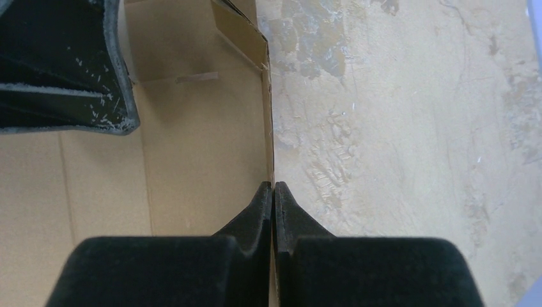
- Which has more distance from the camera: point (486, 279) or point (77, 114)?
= point (486, 279)
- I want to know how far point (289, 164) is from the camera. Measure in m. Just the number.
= 0.251
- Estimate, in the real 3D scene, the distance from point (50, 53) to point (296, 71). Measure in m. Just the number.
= 0.178
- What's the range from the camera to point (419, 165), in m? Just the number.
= 0.310
